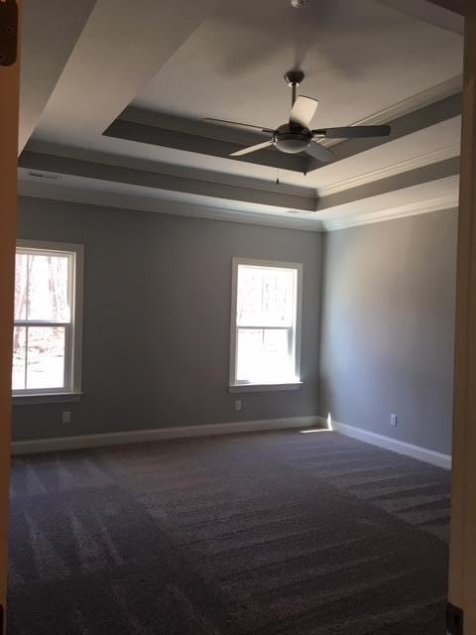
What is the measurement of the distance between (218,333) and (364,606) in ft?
12.7

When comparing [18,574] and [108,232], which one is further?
[108,232]

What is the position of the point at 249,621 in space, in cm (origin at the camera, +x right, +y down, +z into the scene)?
(5, 146, 251)

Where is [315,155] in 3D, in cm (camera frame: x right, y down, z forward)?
(55, -115, 372)

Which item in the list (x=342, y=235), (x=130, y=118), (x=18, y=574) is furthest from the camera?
(x=342, y=235)

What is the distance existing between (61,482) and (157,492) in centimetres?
84

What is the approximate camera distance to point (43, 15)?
2.23 metres

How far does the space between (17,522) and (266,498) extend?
5.95ft

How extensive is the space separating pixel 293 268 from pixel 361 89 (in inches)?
125

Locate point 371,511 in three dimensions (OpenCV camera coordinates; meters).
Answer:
(1.00, 1.45, 3.92)

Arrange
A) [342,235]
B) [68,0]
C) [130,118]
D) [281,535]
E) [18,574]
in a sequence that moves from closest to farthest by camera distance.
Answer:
1. [68,0]
2. [18,574]
3. [281,535]
4. [130,118]
5. [342,235]

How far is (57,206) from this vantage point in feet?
17.3

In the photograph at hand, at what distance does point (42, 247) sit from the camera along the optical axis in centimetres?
520

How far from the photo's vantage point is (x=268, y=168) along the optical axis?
5.02m

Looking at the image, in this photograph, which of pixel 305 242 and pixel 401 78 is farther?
pixel 305 242

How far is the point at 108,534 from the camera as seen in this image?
3.41 m

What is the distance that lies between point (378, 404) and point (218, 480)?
2.30 m

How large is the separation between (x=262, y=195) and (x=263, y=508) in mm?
3271

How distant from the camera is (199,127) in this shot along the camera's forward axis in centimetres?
443

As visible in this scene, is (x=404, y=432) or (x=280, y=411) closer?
(x=404, y=432)

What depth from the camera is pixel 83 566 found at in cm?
298

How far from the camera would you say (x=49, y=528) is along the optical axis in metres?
3.48

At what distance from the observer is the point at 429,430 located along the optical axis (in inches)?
209
